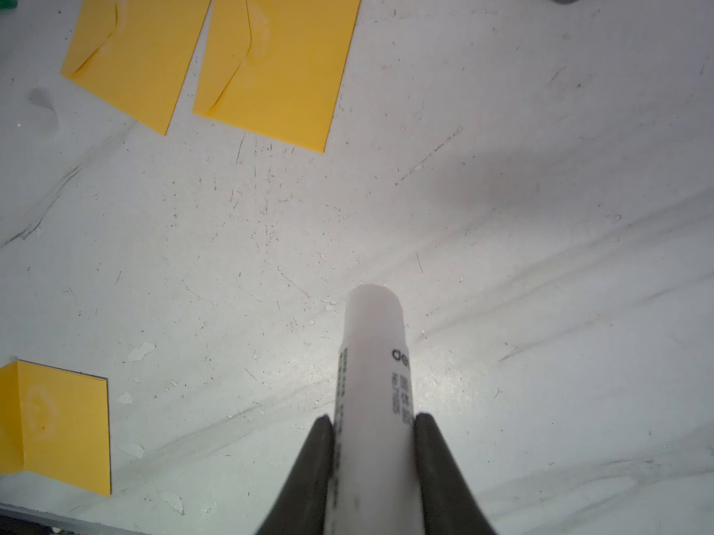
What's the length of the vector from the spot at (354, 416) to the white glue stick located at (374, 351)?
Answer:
0.018 m
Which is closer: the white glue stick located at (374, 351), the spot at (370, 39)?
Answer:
The white glue stick located at (374, 351)
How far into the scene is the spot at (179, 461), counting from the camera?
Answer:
0.279 m
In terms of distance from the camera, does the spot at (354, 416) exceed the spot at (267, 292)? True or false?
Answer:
False
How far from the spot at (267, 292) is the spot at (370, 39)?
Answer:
0.184 m
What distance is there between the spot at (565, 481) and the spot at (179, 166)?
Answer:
0.357 m
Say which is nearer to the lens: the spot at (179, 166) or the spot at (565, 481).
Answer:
The spot at (565, 481)
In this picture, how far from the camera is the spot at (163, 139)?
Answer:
0.246 m
